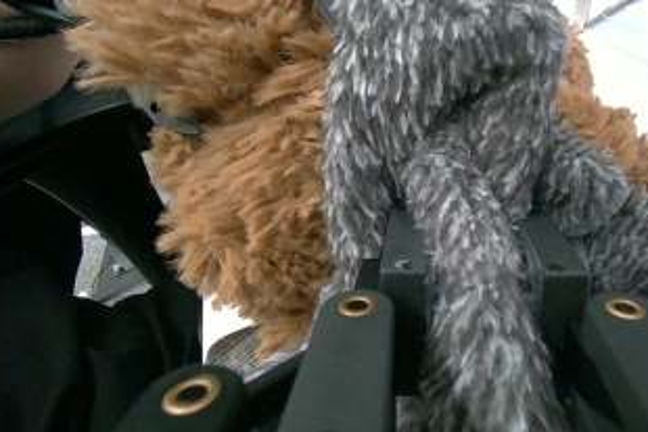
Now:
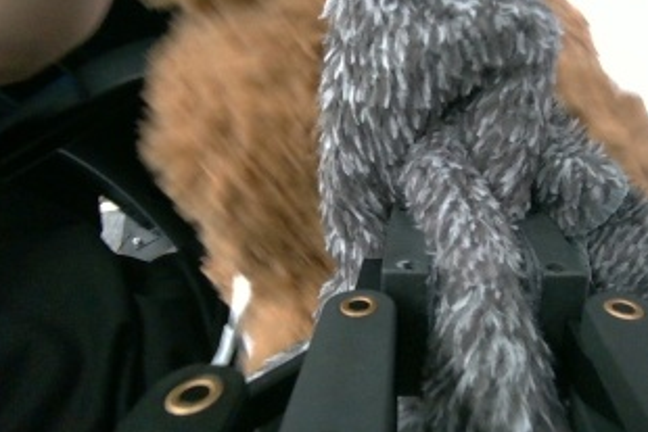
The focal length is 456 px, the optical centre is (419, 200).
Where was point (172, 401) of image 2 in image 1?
on the gripper
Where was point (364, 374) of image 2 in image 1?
on the gripper
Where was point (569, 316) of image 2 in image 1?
on the gripper
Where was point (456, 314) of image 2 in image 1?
moved
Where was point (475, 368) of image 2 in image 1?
moved
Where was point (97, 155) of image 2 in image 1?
[64, 187]
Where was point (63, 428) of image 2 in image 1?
out of view
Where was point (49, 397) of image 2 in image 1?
out of view
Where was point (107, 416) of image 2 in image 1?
out of view
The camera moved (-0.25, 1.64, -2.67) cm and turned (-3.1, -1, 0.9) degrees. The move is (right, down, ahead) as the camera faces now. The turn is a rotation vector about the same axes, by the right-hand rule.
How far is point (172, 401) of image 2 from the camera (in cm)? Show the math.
In image 1: it moves with the camera, so can't triangulate
Depth ≈ 5.5 cm
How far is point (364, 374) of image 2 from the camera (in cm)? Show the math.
In image 1: it moves with the camera, so can't triangulate
Depth ≈ 5.6 cm
